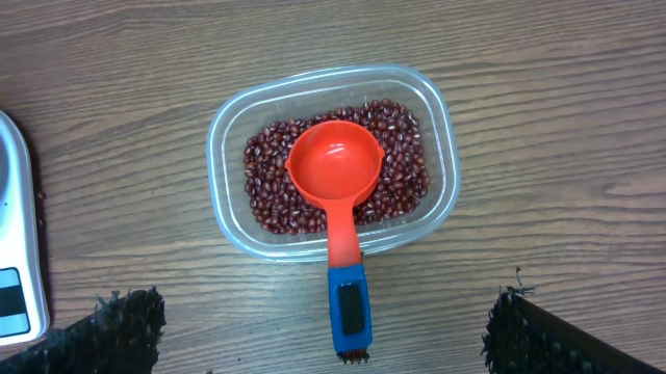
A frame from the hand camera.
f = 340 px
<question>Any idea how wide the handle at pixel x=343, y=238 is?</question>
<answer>roughly 17 mm</answer>
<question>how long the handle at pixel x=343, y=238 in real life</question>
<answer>roughly 41 mm</answer>
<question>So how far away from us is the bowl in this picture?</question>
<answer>roughly 229 mm</answer>
